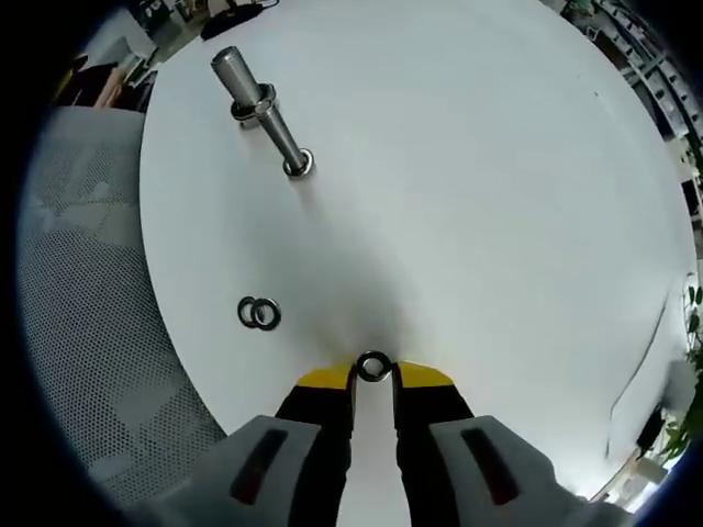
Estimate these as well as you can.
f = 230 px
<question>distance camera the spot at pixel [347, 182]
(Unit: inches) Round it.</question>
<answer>Roughly 5 in</answer>
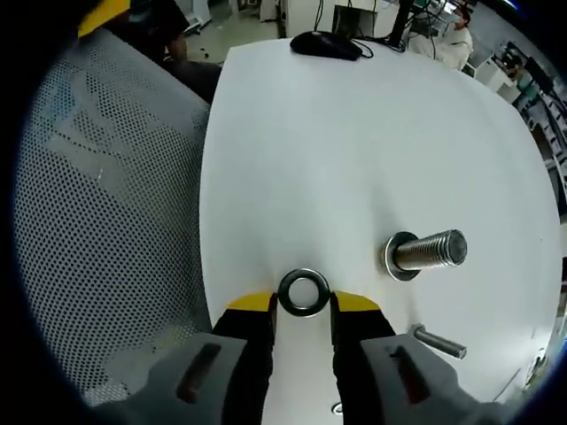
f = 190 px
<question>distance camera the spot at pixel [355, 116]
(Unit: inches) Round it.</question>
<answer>Roughly 7 in</answer>
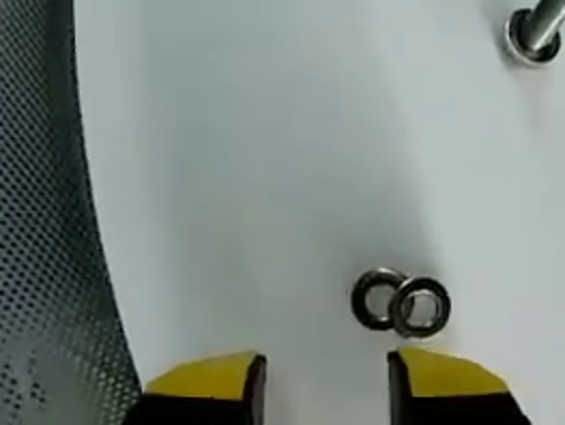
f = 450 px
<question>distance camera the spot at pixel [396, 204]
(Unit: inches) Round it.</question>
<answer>Roughly 5 in</answer>
